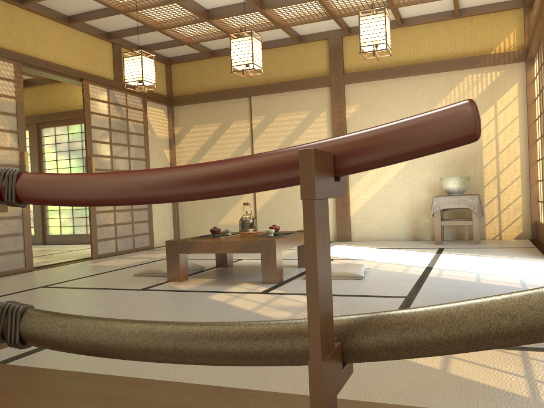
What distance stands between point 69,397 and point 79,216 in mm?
8300

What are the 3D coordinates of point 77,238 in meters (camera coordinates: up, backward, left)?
(-0.62, -9.27, 3.47)

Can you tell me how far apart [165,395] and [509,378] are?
3.91ft

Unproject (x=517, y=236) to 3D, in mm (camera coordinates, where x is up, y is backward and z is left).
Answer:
(-412, -6629, -3134)

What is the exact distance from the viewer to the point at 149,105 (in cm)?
798

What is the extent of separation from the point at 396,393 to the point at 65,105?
29.2ft

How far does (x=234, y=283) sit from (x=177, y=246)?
1.98ft

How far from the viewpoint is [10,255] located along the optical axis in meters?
5.39

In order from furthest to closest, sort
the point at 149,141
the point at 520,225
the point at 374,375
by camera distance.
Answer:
the point at 149,141
the point at 520,225
the point at 374,375

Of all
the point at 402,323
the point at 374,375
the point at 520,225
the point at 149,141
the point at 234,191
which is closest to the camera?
the point at 402,323

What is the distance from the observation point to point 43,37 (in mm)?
6058

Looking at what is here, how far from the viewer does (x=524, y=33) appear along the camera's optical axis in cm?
647

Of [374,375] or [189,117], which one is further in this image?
[189,117]

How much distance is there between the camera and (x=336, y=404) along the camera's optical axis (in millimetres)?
703

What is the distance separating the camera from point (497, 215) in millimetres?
6705

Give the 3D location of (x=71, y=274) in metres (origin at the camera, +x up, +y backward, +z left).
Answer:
(-0.70, -5.17, 1.99)

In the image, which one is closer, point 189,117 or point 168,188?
point 168,188

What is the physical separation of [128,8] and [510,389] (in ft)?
18.8

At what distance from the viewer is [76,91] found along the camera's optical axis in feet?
30.1

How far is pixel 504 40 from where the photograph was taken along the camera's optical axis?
662 cm

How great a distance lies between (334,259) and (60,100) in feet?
21.1

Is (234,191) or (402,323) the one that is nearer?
(402,323)

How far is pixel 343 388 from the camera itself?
1.80m
